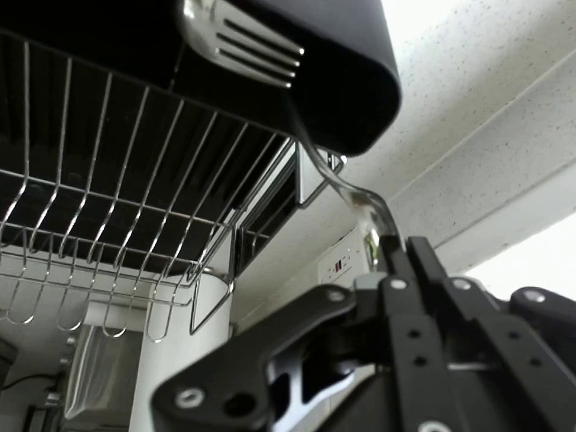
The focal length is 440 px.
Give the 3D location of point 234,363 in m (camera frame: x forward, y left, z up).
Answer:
(0.094, 0.011, -0.031)

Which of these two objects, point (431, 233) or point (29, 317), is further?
point (29, 317)

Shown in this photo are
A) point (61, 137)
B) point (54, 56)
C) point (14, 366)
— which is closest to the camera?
point (54, 56)

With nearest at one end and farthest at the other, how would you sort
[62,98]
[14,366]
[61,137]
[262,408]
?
[262,408]
[62,98]
[61,137]
[14,366]

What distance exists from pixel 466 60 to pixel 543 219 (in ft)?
0.54

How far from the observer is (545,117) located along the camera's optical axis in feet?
1.31

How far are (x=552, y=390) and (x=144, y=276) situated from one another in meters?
0.58

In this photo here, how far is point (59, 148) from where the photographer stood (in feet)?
1.25

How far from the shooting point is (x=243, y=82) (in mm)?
201

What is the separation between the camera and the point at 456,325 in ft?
0.36

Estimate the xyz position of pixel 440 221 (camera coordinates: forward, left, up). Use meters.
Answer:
(0.482, -0.171, -0.006)

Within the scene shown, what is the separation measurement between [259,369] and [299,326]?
0.67 inches

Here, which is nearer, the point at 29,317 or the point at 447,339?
the point at 447,339

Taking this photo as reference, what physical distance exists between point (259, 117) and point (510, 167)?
31.0 centimetres

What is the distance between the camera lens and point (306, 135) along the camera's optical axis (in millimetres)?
210

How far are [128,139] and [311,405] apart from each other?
314 mm

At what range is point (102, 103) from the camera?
33.9 cm

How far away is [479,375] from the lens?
90mm

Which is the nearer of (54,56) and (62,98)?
(54,56)

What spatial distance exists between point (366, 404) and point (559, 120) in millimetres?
398

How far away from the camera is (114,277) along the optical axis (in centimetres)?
57.3

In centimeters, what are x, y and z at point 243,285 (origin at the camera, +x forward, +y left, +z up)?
(80.0, 7.9, -12.5)

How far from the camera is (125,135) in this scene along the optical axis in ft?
1.21
